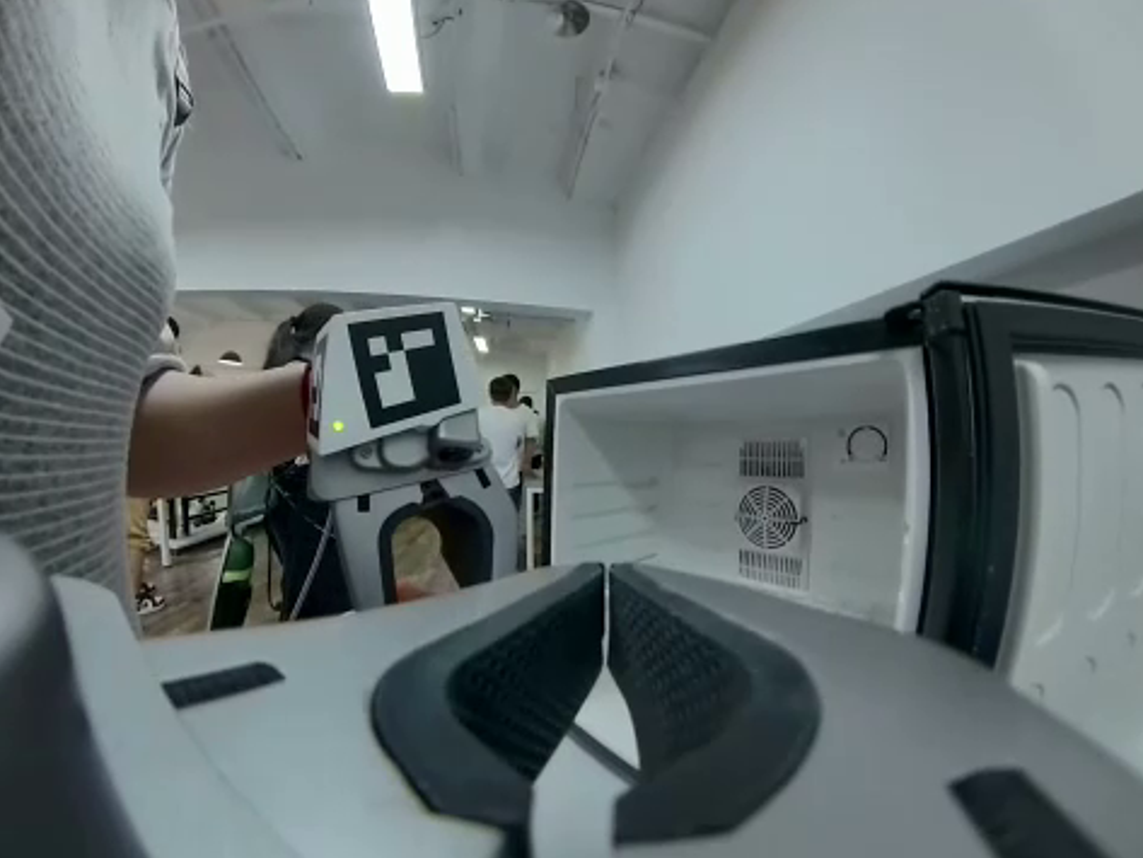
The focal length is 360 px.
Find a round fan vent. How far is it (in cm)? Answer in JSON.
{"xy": [769, 518], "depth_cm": 42.6}
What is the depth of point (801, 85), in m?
0.852
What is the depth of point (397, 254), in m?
2.301
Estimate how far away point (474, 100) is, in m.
1.818
